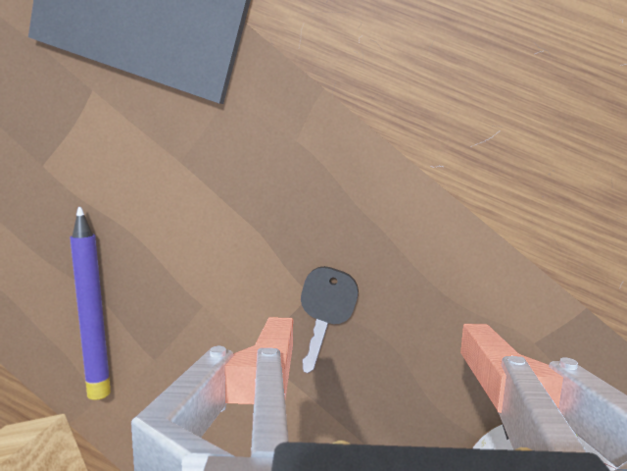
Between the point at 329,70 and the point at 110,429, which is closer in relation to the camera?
the point at 329,70

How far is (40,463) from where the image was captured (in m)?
0.26

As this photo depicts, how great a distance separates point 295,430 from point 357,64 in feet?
0.61

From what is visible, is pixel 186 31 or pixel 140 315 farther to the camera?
pixel 140 315

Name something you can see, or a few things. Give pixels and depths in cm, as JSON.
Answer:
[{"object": "marker", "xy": [89, 308], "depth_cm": 25.0}, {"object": "key", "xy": [326, 304], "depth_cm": 22.9}]

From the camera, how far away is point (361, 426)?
24.2 cm

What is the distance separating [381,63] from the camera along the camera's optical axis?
0.674 feet

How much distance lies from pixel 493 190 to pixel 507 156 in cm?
1.6

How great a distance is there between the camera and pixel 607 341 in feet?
0.68

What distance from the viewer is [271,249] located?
0.765 feet

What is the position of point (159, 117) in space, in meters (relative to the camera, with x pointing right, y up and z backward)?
(-0.076, 0.058, -0.232)

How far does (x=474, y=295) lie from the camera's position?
0.711 feet

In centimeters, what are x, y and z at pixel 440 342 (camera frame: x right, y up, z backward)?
(6.1, -5.1, -22.5)

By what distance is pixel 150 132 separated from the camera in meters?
0.23

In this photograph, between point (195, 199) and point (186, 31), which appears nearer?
point (186, 31)

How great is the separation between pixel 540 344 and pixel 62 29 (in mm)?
271

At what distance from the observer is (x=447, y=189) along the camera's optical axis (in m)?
0.21

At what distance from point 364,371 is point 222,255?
0.09 m
